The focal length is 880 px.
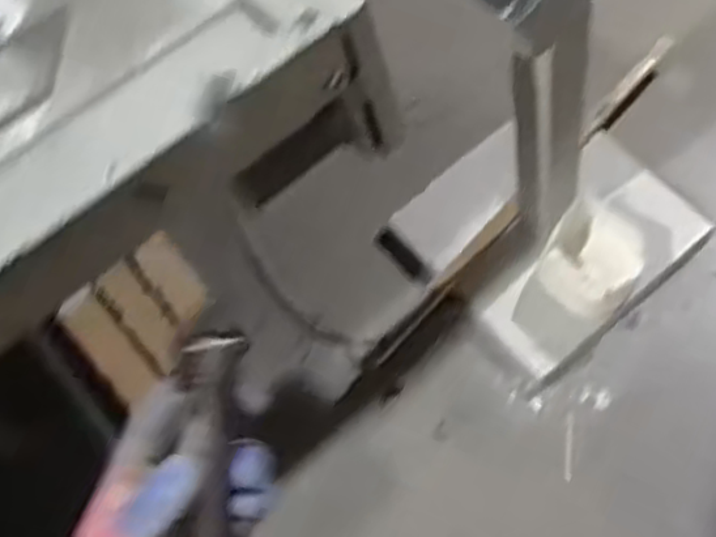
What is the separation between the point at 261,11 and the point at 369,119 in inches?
7.20

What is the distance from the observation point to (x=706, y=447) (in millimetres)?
1485

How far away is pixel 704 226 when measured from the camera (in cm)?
155.8

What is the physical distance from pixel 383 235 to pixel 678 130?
0.742 m

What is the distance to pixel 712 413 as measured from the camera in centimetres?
150.3

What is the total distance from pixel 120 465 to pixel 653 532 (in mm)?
1196

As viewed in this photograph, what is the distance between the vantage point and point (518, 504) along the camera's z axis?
152.1cm

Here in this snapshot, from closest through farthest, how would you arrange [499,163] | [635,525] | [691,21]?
1. [635,525]
2. [499,163]
3. [691,21]

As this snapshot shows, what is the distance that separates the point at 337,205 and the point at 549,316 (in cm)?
45.6

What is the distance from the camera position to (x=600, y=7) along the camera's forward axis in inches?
70.32

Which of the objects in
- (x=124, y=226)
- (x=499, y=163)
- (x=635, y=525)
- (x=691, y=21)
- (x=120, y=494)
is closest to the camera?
(x=120, y=494)

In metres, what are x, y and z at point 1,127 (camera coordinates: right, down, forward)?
(-0.351, -0.141, 0.936)

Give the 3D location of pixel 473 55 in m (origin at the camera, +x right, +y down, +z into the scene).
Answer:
(0.221, -0.401, 1.646)

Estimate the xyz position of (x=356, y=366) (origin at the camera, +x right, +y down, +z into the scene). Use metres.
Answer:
(0.001, 0.178, 1.607)

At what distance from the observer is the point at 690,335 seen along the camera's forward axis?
5.140 feet

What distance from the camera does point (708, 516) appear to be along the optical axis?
1.431 m

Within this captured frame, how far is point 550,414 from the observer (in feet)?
5.117

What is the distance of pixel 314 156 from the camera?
1.024m

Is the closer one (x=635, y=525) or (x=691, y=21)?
(x=635, y=525)

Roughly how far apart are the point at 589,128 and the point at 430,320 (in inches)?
19.84

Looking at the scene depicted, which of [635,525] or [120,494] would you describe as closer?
[120,494]

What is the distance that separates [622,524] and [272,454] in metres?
0.623
